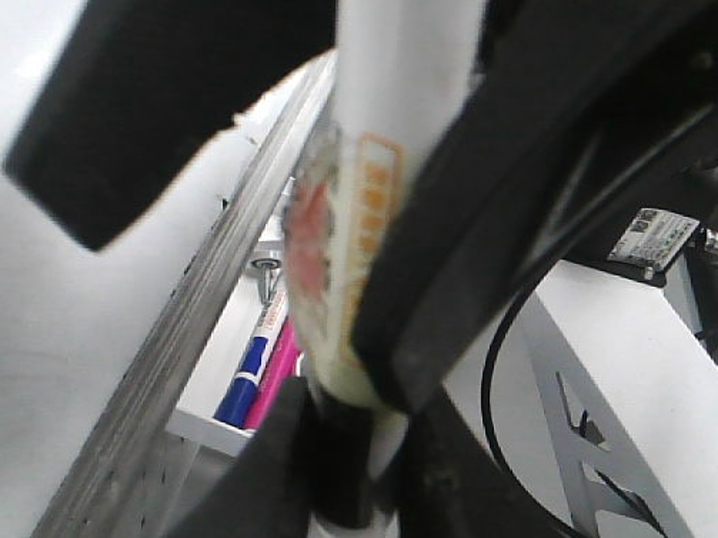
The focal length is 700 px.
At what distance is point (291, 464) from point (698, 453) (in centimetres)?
44.9

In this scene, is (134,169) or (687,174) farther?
(687,174)

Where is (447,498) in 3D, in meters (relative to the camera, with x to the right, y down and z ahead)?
(0.010, 0.026, 0.081)

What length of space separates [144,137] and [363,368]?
4.7 centimetres

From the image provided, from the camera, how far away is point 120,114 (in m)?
0.097

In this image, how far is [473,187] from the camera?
0.068 metres

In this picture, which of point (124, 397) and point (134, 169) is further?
point (124, 397)

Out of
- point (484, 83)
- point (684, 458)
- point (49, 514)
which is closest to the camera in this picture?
point (484, 83)

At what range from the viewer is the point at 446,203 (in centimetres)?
6.9

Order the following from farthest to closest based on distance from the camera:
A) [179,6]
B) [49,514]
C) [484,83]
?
[49,514], [179,6], [484,83]

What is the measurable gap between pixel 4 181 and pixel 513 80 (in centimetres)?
18.1

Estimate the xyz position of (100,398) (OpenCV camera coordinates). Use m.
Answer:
(-0.078, 0.039, 0.216)

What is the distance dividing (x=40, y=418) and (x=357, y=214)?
0.517 feet

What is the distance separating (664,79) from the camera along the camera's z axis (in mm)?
85

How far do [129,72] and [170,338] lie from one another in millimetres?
162

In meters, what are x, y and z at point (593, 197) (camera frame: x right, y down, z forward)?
(0.028, -0.009, 0.084)

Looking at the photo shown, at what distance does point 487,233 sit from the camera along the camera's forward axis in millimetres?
74

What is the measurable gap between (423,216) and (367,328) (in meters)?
0.014

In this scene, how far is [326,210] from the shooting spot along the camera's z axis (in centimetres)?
7.8

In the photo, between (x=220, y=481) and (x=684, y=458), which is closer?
(x=220, y=481)

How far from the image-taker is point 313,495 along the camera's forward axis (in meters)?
0.104

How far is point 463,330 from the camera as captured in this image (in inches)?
3.19

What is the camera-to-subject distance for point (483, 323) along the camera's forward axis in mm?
83
